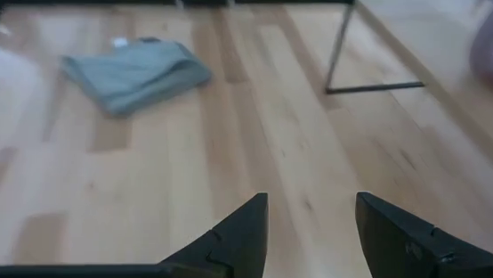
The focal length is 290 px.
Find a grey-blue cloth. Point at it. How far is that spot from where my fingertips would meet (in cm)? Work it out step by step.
Where the fingertips would meet: pixel (312, 202), depth ≈ 10.9 cm
Grey-blue cloth: pixel (133, 78), depth ≈ 40.9 cm
Forward = object depth - fingertip depth = 40.9 - 10.9 = 30.0 cm
Right of the fingertips ≈ -22.5 cm
Down from the fingertips ≈ -12.3 cm
Distance = √(forward² + right² + down²) = √(30.0² + (-22.5)² + (-12.3)²) = 39.5 cm
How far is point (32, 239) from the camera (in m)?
0.267
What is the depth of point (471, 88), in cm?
24.2
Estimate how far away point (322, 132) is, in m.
0.402
